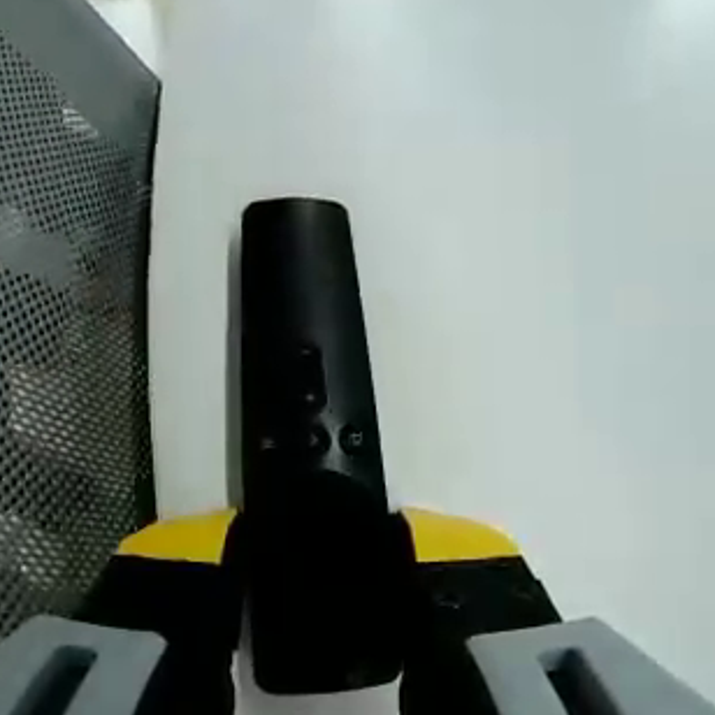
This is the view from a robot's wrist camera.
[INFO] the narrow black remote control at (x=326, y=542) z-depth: 11.0 centimeters.
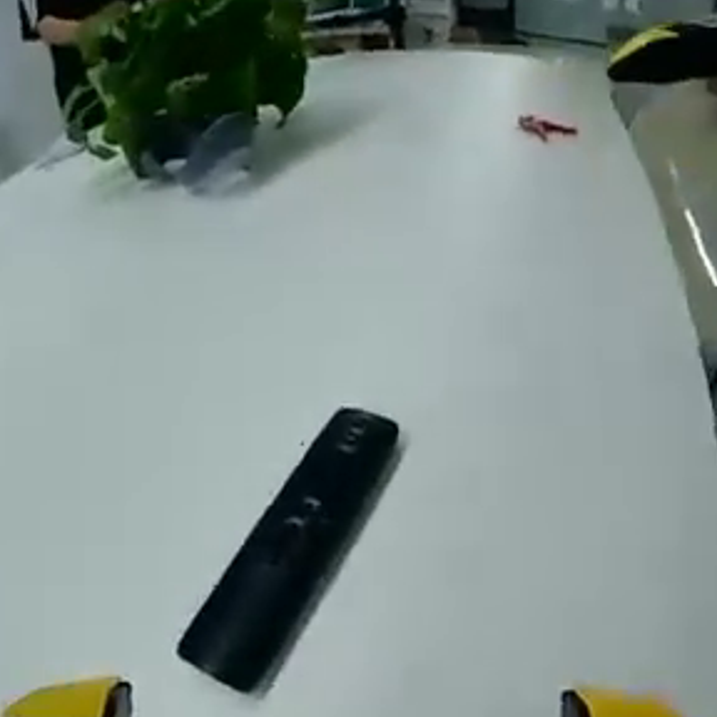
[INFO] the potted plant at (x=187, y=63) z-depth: 47.1 centimeters.
